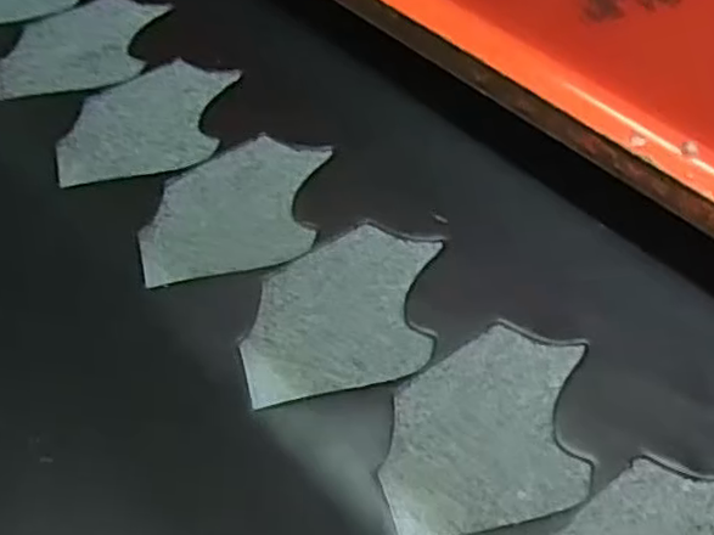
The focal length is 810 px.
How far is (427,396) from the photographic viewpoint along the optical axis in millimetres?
432

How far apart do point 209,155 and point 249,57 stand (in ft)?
0.297

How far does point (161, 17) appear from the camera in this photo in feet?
2.048

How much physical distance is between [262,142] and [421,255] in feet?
0.457

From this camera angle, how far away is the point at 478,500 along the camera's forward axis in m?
0.397

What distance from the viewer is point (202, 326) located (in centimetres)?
45.1

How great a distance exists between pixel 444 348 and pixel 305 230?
0.385ft

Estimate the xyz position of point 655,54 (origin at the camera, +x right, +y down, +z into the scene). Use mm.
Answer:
(159, -114, 429)

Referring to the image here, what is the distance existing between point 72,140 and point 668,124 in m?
0.370

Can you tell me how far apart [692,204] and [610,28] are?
0.107 metres

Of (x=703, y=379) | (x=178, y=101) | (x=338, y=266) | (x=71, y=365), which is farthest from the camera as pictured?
(x=71, y=365)

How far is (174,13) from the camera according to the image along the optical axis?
624mm

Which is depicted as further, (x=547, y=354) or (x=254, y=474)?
(x=547, y=354)

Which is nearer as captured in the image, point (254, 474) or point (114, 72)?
point (254, 474)

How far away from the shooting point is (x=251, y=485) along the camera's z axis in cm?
40.4

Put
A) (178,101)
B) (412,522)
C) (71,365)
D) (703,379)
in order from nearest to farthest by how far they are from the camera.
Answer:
1. (412,522)
2. (703,379)
3. (178,101)
4. (71,365)

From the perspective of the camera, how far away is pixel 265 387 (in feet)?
1.414

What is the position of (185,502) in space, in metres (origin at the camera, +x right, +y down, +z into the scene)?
(-0.085, 0.117, 0.403)

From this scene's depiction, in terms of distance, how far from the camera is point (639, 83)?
446mm

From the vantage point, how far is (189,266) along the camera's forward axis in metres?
0.477

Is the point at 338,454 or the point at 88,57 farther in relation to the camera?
the point at 88,57

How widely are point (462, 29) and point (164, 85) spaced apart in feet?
0.704

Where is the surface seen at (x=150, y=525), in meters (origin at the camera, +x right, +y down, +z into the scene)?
(-0.101, 0.126, 0.395)
